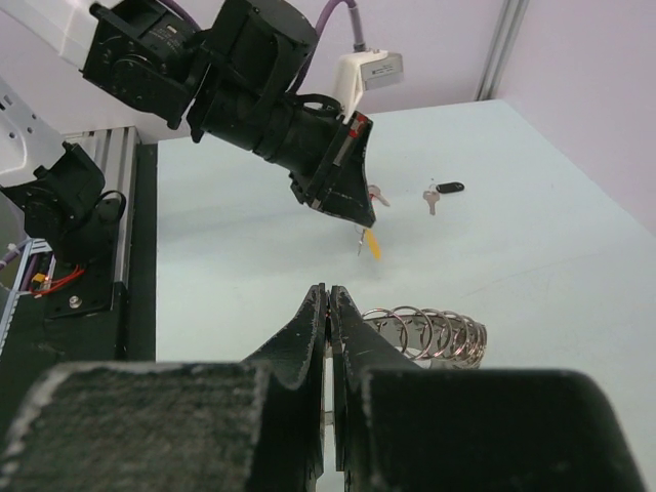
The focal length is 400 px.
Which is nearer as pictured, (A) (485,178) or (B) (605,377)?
(B) (605,377)

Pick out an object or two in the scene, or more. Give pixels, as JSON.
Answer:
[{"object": "keyring", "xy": [436, 332]}]

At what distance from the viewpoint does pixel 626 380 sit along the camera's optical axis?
0.436 m

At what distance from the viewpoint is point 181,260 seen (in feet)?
1.738

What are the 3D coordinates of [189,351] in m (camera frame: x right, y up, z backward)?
(-0.160, -0.114, -0.444)

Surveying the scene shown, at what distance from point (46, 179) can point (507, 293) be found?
1.775ft

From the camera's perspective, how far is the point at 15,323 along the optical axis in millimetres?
452

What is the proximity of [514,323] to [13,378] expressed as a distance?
55.4 cm

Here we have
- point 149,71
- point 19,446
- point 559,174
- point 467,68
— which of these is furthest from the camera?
point 467,68

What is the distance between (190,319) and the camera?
471mm

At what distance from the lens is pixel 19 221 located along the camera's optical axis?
0.566 m

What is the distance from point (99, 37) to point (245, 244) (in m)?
0.308

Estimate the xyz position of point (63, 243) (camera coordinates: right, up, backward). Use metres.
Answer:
(-0.317, 0.006, -0.466)

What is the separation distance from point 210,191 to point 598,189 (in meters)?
0.632

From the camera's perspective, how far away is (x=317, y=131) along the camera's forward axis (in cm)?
35.6

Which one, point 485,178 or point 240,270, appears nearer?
point 240,270

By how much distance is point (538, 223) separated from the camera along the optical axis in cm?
59.8

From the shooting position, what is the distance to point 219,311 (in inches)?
18.90
